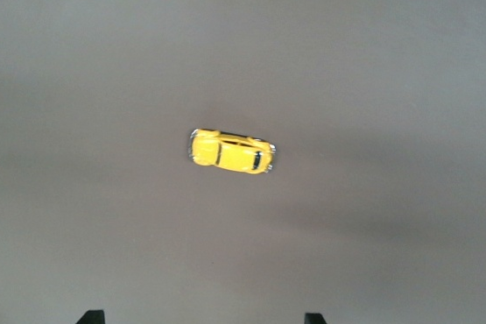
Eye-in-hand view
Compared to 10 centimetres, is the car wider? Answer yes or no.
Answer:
no
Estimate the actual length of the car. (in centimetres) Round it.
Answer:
11
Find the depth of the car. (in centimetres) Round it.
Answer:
43
